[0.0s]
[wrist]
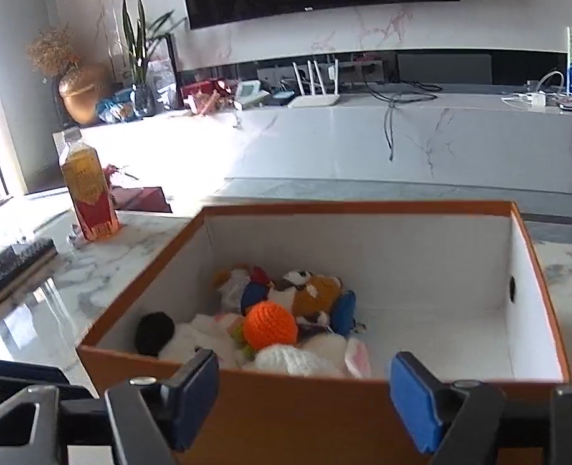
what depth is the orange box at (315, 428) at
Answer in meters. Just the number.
0.244
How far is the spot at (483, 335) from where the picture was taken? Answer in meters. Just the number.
0.385
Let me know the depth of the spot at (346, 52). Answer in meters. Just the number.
1.881
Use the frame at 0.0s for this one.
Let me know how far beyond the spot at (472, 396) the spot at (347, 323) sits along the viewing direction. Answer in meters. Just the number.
0.309
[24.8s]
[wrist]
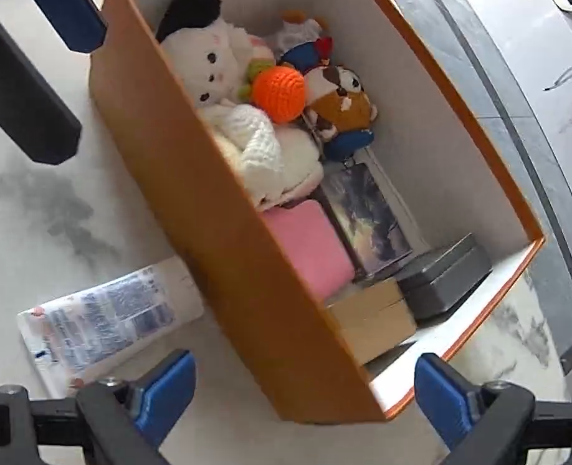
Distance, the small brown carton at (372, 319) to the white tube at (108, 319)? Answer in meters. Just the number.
0.173
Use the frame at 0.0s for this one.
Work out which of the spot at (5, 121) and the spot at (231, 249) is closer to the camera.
spot at (231, 249)
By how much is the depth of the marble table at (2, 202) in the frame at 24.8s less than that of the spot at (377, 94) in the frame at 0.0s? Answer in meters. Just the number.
1.497
